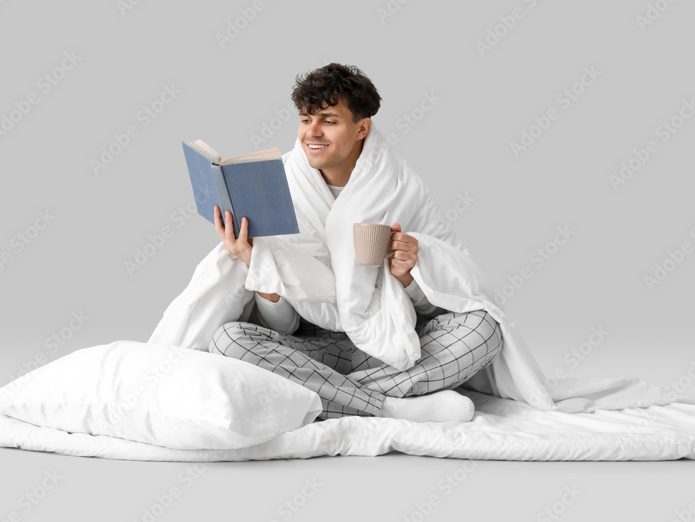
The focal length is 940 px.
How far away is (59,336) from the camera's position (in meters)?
5.69

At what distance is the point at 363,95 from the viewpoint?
3.77 meters

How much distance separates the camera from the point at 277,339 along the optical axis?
3.72 metres

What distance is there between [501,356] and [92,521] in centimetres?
187

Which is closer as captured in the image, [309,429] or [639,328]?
[309,429]

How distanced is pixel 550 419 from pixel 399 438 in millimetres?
712

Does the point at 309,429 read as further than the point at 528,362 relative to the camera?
No

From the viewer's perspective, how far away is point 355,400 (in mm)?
3526

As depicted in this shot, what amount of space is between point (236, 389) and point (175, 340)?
2.40 ft

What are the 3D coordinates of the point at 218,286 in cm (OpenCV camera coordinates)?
(-51, 10, 373)

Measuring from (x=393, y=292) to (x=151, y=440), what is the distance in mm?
1110

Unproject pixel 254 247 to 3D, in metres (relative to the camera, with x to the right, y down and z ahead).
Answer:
(-0.36, -0.05, 3.58)

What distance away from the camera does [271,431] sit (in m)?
3.09

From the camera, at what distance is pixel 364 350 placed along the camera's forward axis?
3669mm

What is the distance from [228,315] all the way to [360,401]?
0.65 m

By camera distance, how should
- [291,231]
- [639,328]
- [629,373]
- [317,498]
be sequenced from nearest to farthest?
1. [317,498]
2. [291,231]
3. [629,373]
4. [639,328]

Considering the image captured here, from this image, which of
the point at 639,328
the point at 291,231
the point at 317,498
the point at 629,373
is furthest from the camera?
the point at 639,328

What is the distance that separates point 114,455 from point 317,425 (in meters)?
0.69

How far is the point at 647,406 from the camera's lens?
3.81m

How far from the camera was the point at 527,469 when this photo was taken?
10.2 ft

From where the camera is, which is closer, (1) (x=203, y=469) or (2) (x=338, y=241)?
(1) (x=203, y=469)

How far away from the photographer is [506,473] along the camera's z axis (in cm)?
304

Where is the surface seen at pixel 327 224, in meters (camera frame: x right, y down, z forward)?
(-0.08, -0.15, 3.82)
